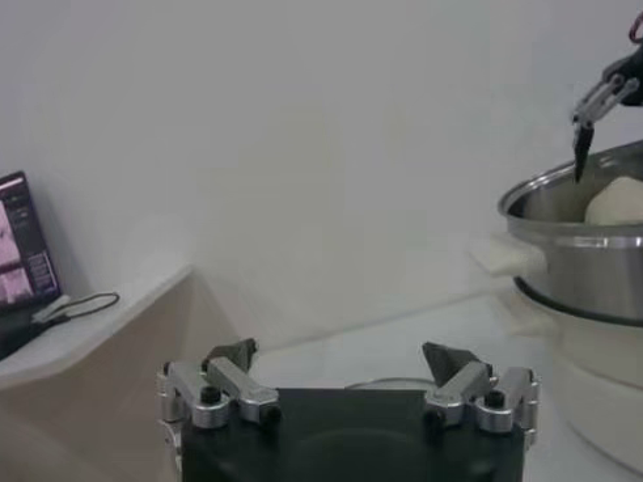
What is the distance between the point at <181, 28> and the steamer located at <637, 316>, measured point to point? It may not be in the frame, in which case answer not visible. 0.730 m
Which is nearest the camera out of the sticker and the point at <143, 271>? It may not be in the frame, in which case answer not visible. not visible
